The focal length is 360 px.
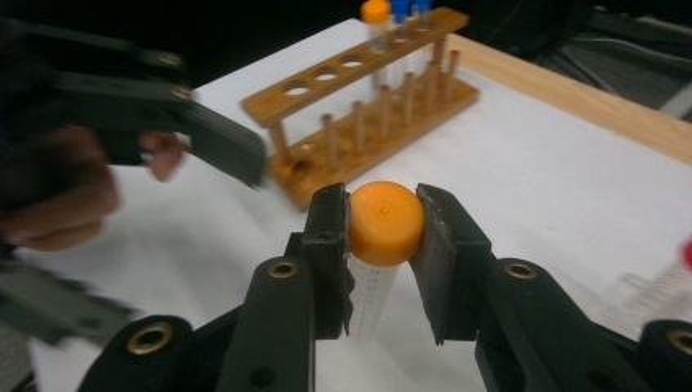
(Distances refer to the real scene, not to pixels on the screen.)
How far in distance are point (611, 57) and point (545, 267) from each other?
5.690 ft

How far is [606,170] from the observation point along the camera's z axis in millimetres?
319

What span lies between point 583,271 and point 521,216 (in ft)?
0.20

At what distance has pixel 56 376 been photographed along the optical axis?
0.24 meters

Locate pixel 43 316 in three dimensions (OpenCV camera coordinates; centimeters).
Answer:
(-7.9, 3.1, 9.2)

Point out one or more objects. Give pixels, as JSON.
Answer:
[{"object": "orange-capped tube", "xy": [376, 15]}]

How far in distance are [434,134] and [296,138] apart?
14.6 cm

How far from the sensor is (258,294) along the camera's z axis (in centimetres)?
5.5

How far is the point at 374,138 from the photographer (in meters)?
0.34

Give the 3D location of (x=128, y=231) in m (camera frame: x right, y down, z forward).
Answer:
(-0.193, 0.032, 0.314)

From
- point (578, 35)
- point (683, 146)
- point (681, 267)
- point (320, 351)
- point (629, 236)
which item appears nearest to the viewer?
point (681, 267)

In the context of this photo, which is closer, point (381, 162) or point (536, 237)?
point (536, 237)

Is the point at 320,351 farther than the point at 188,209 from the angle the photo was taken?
No

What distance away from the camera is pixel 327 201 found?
3.12 inches

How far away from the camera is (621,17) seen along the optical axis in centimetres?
172.1

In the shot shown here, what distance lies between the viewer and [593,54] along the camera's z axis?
61.06 inches

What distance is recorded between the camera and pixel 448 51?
1.668 ft

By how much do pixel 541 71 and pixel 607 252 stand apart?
29.0cm
